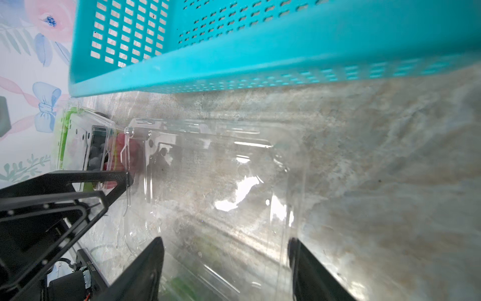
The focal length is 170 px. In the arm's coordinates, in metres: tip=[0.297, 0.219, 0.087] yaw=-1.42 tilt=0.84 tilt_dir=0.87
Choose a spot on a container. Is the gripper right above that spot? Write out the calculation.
Container: at (216, 190)
Going straight down, the gripper lands at: (282, 218)
Offset right in the image ≈ -0.080 m
Offset up in the image ≈ 0.018 m
Image right, in the arm's axes = (cos(yaw), sin(yaw)) = (cos(-1.42), sin(-1.42)) = (0.150, -0.989)
Image up, in the arm's axes = (-sin(yaw), cos(yaw)) = (0.989, 0.150)
Move = offset right × image right + offset up × image up = -0.080 × (0.150, -0.989) + 0.018 × (0.989, 0.150) = (0.006, 0.082) m
Goal = tip + move = (0.297, 0.219) + (0.006, 0.082) = (0.303, 0.301) m
Length of the move = √(0.006² + 0.082²) = 0.082 m
Lined up (within 0.02 m)? 0.082 ≥ 0.02, so no
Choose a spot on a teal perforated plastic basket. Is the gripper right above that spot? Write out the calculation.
Teal perforated plastic basket: at (226, 44)
Going straight down, the gripper lands at: (282, 218)
Offset right in the image ≈ 0.020 m, ignoring height (the point only appears left of the landing spot because of the viewpoint)
Offset up in the image ≈ 0.086 m
Image right, in the arm's axes = (cos(yaw), sin(yaw)) = (cos(-1.42), sin(-1.42)) = (0.150, -0.989)
Image up, in the arm's axes = (-sin(yaw), cos(yaw)) = (0.989, 0.150)
Move = offset right × image right + offset up × image up = 0.020 × (0.150, -0.989) + 0.086 × (0.989, 0.150) = (0.088, -0.007) m
Goal = tip + move = (0.297, 0.219) + (0.088, -0.007) = (0.385, 0.212) m
Length of the move = √(0.088² + (-0.007)²) = 0.088 m
Lined up (within 0.02 m)? 0.088 ≥ 0.02, so no
